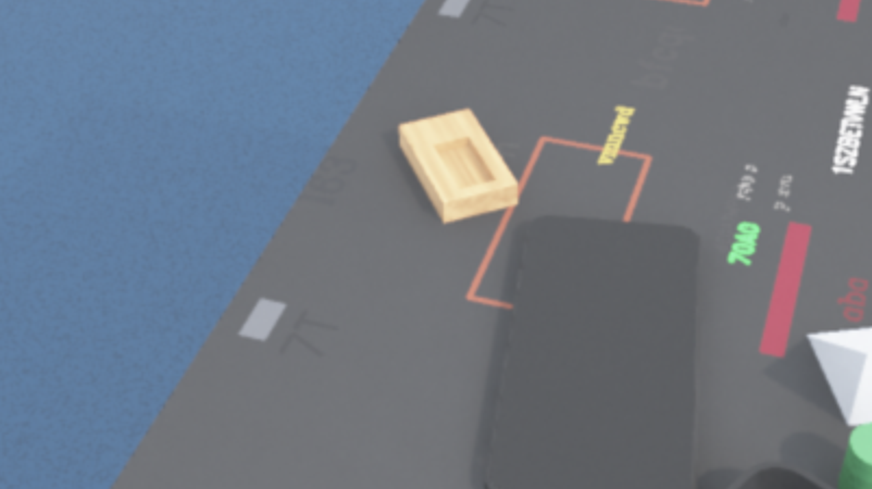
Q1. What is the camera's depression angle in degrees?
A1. ~41 degrees

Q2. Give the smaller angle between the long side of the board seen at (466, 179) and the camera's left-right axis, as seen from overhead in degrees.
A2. ~70 degrees

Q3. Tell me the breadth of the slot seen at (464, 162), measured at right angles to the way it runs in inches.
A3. ~0.7 in

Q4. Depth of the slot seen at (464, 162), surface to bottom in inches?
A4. ~0.2 in

